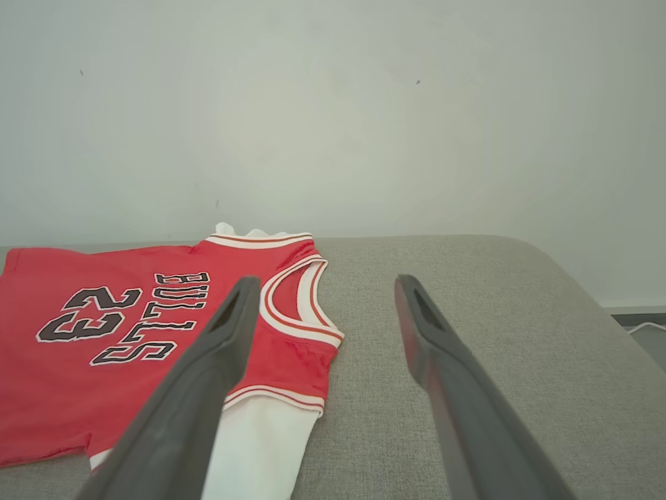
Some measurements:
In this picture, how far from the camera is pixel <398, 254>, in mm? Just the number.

447

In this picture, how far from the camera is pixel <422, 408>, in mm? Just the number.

253

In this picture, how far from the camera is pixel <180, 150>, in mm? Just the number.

614

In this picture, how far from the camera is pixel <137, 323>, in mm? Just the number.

331

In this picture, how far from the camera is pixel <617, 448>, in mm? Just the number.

226

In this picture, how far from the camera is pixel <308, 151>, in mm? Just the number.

607

